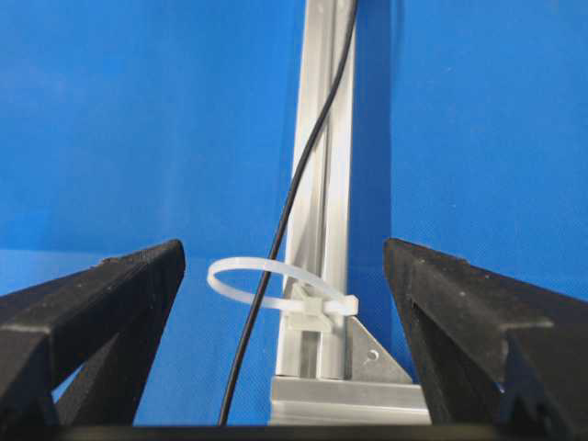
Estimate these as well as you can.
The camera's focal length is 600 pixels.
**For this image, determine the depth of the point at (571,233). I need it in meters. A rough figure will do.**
0.31

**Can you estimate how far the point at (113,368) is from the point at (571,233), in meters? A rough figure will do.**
0.26

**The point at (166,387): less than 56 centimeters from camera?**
Yes.

